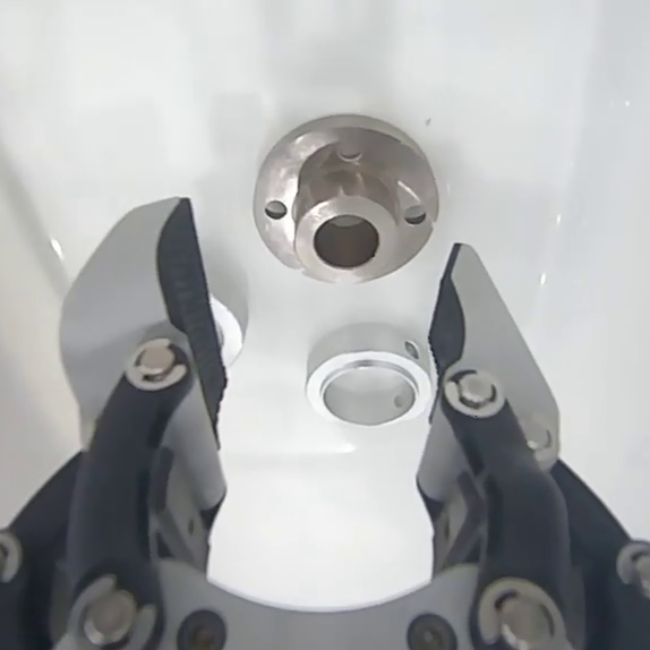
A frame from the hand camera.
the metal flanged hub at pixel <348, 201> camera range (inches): 6
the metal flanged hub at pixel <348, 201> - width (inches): 2
